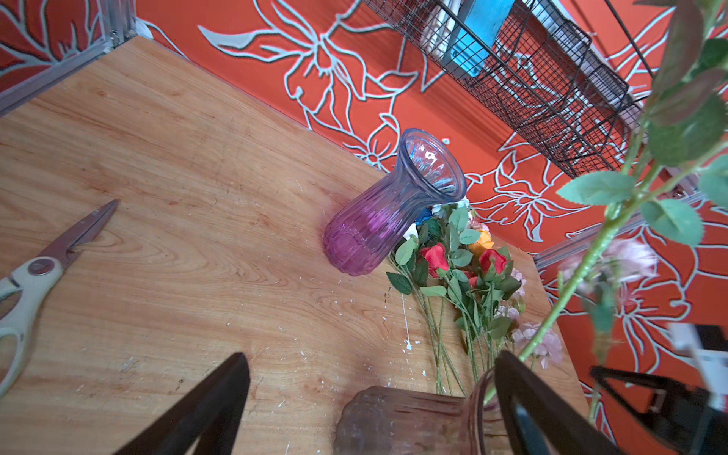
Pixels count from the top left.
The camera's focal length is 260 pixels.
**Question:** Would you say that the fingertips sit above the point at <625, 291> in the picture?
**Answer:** Nope.

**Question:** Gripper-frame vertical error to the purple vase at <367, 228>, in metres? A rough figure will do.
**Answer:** The gripper should go 0.08 metres down.

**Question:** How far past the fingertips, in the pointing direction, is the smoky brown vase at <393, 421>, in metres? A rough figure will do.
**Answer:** Approx. 0.07 metres.

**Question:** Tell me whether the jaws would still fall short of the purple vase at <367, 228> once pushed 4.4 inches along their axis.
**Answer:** yep

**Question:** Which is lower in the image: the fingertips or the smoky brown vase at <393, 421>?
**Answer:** In the image, the smoky brown vase at <393, 421> appears lower than the fingertips.

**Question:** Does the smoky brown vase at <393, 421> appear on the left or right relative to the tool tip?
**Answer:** Going by the photo, right.

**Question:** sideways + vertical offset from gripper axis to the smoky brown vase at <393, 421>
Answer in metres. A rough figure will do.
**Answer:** It's 0.02 metres right and 0.18 metres down.

